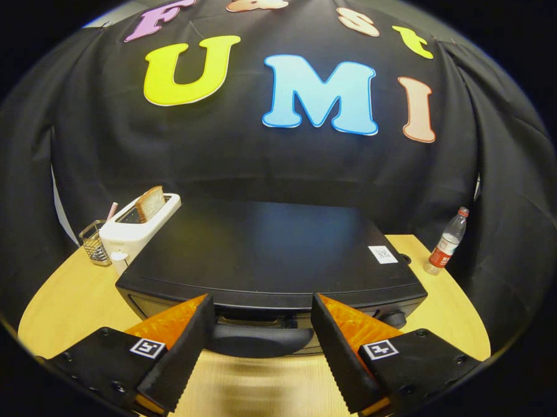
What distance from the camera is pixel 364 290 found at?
16.2 cm

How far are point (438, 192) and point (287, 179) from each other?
64.1cm

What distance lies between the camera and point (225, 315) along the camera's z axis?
14.2 cm

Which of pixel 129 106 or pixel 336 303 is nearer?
pixel 336 303

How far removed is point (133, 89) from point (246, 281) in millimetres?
699

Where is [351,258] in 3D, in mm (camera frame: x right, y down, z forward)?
(82, 64, 208)

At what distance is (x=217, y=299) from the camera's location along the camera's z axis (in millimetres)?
142

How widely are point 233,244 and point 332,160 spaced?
0.47 m

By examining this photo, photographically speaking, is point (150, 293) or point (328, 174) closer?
point (150, 293)

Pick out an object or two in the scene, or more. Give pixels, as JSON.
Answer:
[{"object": "wood-grain tabletop", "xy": [70, 306]}]

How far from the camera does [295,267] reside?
192mm

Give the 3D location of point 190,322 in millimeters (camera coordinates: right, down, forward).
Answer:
(-49, 74, 88)

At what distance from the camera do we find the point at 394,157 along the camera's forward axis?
1.941 feet

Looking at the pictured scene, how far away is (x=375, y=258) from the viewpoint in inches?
8.18

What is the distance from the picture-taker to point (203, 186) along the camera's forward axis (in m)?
0.56

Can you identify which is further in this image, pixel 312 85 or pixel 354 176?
pixel 354 176

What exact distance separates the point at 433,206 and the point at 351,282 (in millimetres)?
774

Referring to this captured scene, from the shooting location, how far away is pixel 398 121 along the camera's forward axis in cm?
53.6
